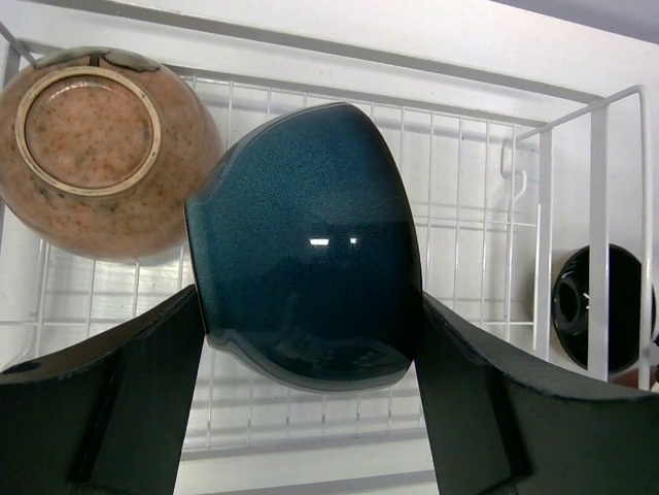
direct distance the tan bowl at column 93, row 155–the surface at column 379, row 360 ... 17.6 cm
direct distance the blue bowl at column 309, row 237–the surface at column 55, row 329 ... 26.6 cm
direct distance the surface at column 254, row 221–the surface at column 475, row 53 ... 37.2 cm
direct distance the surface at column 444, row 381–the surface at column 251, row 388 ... 24.3 cm
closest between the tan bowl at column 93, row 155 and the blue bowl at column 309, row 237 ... the blue bowl
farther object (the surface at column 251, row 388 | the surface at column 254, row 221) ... the surface at column 251, row 388
